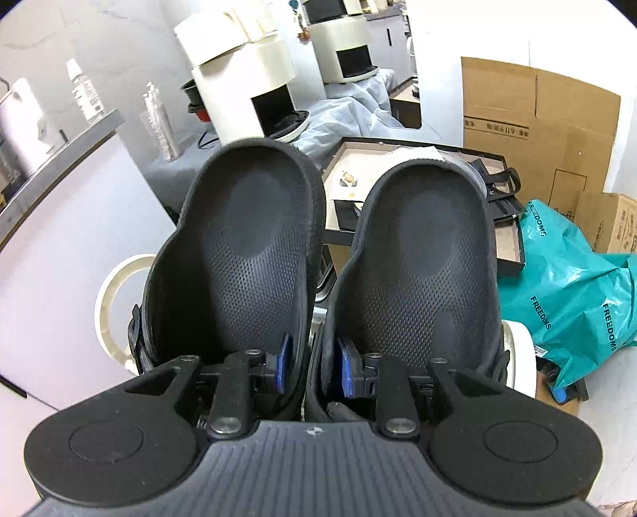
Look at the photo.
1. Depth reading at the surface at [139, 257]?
Approx. 30.3 cm.
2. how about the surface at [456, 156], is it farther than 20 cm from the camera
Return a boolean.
True
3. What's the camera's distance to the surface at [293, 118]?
Approx. 60.5 cm.
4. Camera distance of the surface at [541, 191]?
Approx. 59.5 cm.
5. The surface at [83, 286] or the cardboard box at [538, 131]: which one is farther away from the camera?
The cardboard box at [538, 131].
